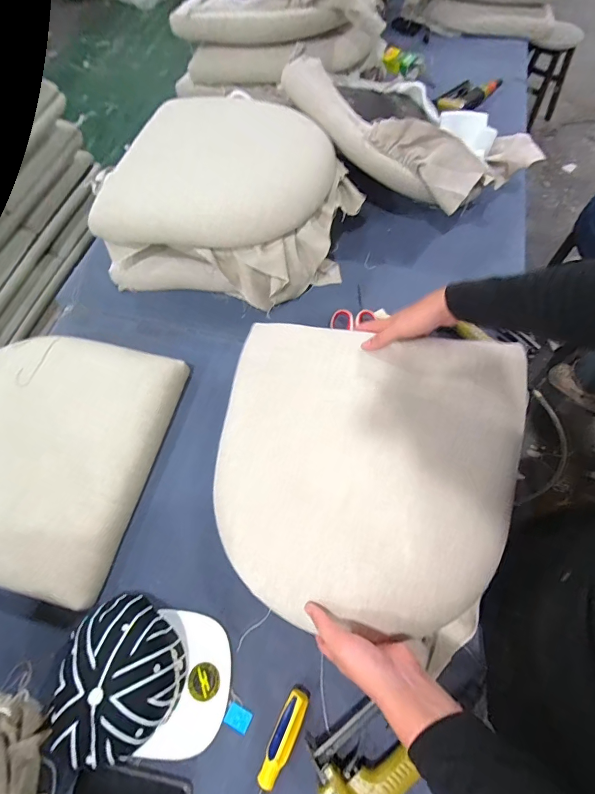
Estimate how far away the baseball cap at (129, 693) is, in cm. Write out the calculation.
Edge pixels: (53, 692), (230, 692)
Physical size ≈ 24.5 cm
Apparent size = 230 - 53 = 177 px
Focal length ≈ 380 px
Distance from the camera = focal length × physical size / apparent size = 380 × 24.5 / 177 = 52.6 cm
